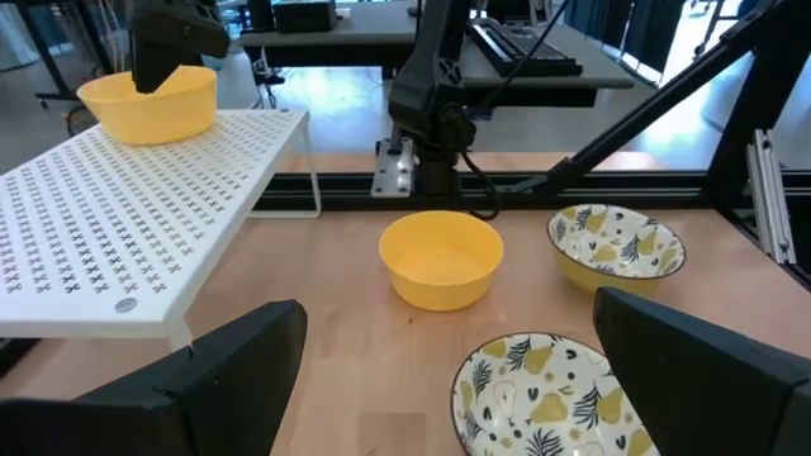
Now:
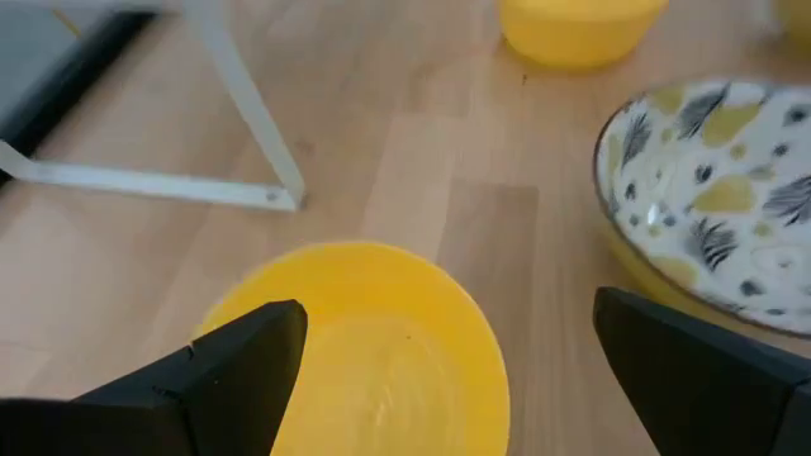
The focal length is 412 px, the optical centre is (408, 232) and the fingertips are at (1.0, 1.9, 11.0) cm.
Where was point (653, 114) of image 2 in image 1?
[489, 359]
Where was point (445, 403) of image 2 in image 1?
out of view
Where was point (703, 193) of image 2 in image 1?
[536, 407]
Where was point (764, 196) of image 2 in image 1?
[572, 408]
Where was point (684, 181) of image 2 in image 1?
[523, 400]
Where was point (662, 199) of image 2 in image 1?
[509, 416]
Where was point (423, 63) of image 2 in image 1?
[333, 312]
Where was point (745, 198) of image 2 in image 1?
[561, 409]
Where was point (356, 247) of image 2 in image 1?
out of view
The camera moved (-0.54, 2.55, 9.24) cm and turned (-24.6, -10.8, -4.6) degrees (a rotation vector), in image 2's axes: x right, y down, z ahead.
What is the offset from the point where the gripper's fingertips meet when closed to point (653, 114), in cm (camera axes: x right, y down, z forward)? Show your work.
Match in image 1: (489, 359)
Lens distortion: small
Corrected for the turn = (489, 359) rotated by (24.6, 10.8, 4.6) degrees = (566, 189)
Parallax in x = 566 - 653 = -87 px
Pixels from centre = 566 - 408 = 158 px
Depth = (focal length * move right - pixels from centre * move ahead) / parallax = (412 * (-0.54) - 158 * 9.24) / (-87) = (-222.48 - 1459.92) / (-87) = -1682.4 / (-87) = 19.3 cm
Right of the camera = (x - centre x) * depth / focal length = (653 - 408) * 19.3 / 412 = 11.5 cm
Down from the camera = (y - centre y) * depth / focal length = (114 - 232) * 19.3 / 412 = -5.5 cm
From the fingertips = (right, down, depth) - fingertips = (11.5, -5.5, 19.3) - (1.0, 1.9, 11.0) = (10.5, -7.4, 8.3) cm
Would the fingertips close on that exact spot? no
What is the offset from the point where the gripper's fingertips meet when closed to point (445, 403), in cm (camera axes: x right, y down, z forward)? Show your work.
Match in image 1: out of view, so can't triangulate
Depth by eye ≈ 17.5 cm
Right of the camera = (x - centre x) * depth / focal length = (445 - 408) * 17.5 / 412 = 1.6 cm
Down from the camera = (y - centre y) * depth / focal length = (403 - 232) * 17.5 / 412 = 7.3 cm
From the fingertips = (right, down, depth) - fingertips = (1.6, 7.3, 17.5) - (1.0, 1.9, 11.0) = (0.6, 5.4, 6.5) cm
Would the fingertips close on that exact spot? no
